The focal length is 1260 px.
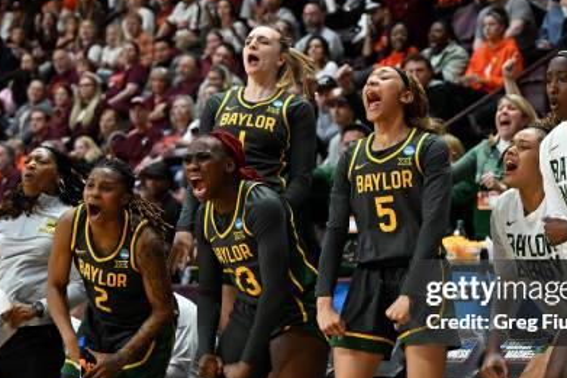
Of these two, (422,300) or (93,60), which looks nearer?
(422,300)

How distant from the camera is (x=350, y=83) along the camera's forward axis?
1028cm

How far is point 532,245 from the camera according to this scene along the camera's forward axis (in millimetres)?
5380

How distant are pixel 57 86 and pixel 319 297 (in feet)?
30.0

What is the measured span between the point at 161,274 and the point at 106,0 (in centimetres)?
1133

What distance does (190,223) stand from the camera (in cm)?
601

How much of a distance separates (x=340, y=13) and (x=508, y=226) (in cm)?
731

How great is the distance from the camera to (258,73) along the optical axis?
609 cm

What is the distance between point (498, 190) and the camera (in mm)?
7506

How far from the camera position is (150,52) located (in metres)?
14.1

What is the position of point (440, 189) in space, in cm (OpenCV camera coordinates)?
(62, 0, 495)

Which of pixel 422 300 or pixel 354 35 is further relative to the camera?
pixel 354 35

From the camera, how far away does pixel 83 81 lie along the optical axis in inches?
513

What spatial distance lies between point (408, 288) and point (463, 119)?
4.91m

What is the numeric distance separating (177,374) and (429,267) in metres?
2.04

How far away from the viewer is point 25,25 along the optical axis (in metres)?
16.8

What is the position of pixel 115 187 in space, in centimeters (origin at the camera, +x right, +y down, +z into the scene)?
(-76, -1, 573)

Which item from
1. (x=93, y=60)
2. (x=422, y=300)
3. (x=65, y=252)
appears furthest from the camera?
(x=93, y=60)

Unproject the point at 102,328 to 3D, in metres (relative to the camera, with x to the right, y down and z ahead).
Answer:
(-0.83, 0.64, 5.77)

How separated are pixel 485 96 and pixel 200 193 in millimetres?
4915

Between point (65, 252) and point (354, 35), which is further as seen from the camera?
point (354, 35)

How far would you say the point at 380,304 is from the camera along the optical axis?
16.4 feet

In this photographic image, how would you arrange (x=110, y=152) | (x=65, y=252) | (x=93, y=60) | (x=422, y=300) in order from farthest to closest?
1. (x=93, y=60)
2. (x=110, y=152)
3. (x=65, y=252)
4. (x=422, y=300)
